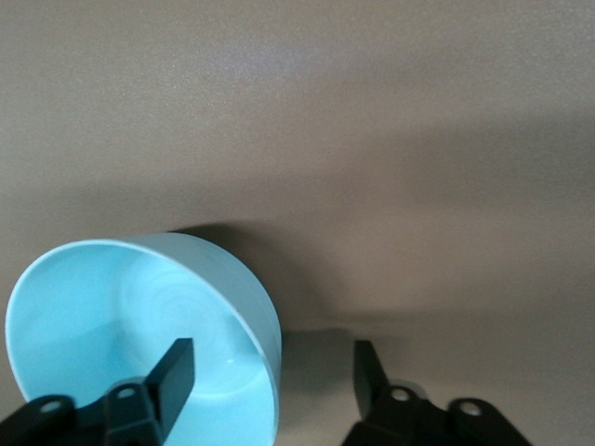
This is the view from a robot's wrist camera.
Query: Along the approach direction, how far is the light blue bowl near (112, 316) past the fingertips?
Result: 2.4 cm.
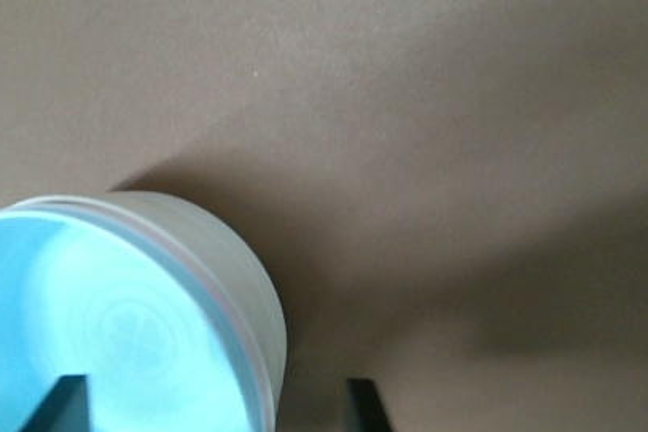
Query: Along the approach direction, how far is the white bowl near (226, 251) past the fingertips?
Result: 2.9 cm.
